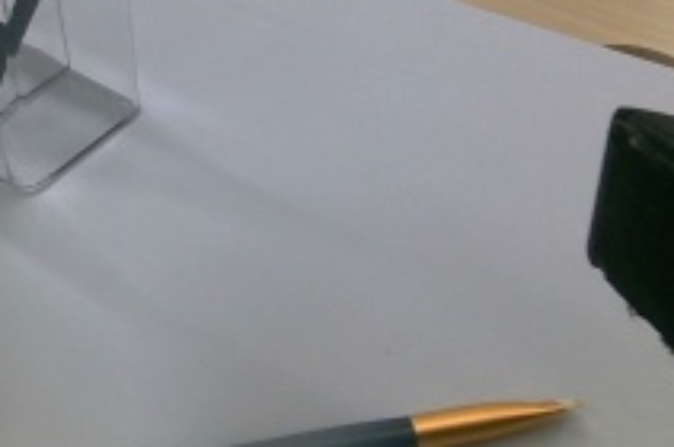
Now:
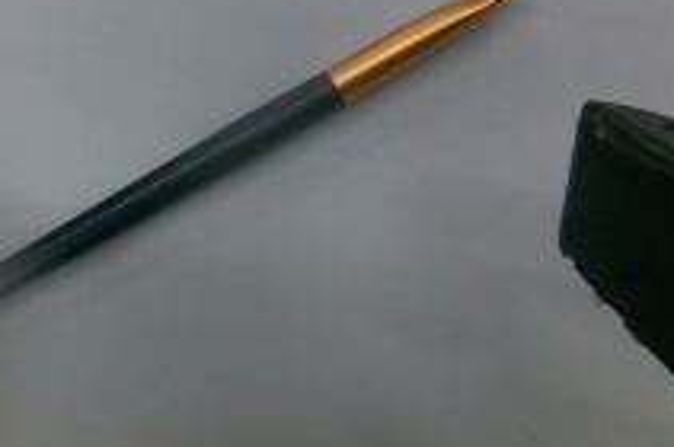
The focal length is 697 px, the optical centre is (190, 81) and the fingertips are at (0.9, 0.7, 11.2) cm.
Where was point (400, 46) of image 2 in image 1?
[475, 417]
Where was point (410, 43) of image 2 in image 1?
[483, 418]
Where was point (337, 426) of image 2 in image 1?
out of view
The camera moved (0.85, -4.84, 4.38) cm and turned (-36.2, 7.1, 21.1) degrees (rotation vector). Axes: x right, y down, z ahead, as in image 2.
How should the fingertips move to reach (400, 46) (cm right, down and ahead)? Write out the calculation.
In image 1: (475, 417)
Lens distortion: small
With the camera's turn undone = (475, 417) rotated by (36.2, -7.1, -21.1) degrees = (381, -141)
Parallax in y = -141 - 46 = -187 px
Pixels from centre = -141 - 81 = -222 px
Depth = (focal length * move down - pixels from centre * move ahead) / parallax = (697 * (-4.84) - (-222) * 4.38) / (-187) = (-3373.48 - (-972.36)) / (-187) = -2401.12 / (-187) = 12.8 cm
Right of the camera = (x - centre x) * depth / focal length = (400 - 190) * 12.8 / 697 = 3.9 cm
Down from the camera = (y - centre y) * depth / focal length = (46 - 81) * 12.8 / 697 = -0.6 cm
Offset = (right, down, depth) - fingertips = (3.9, -0.6, 12.8) - (0.9, 0.7, 11.2) = (3.0, -1.3, 1.6) cm
Is that point where the fingertips would close? no
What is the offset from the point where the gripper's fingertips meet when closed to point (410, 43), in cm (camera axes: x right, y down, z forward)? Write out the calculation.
In image 1: (483, 418)
Lens distortion: small
With the camera's turn undone = (483, 418) rotated by (36.2, -7.1, -21.1) degrees = (388, -143)
Parallax in y = -143 - 43 = -186 px
Pixels from centre = -143 - 81 = -224 px
Depth = (focal length * move down - pixels from centre * move ahead) / parallax = (697 * (-4.84) - (-224) * 4.38) / (-186) = (-3373.48 - (-981.12)) / (-186) = -2392.36 / (-186) = 12.9 cm
Right of the camera = (x - centre x) * depth / focal length = (410 - 190) * 12.9 / 697 = 4.1 cm
Down from the camera = (y - centre y) * depth / focal length = (43 - 81) * 12.9 / 697 = -0.7 cm
Offset = (right, down, depth) - fingertips = (4.1, -0.7, 12.9) - (0.9, 0.7, 11.2) = (3.2, -1.4, 1.7) cm
Is that point where the fingertips would close? no
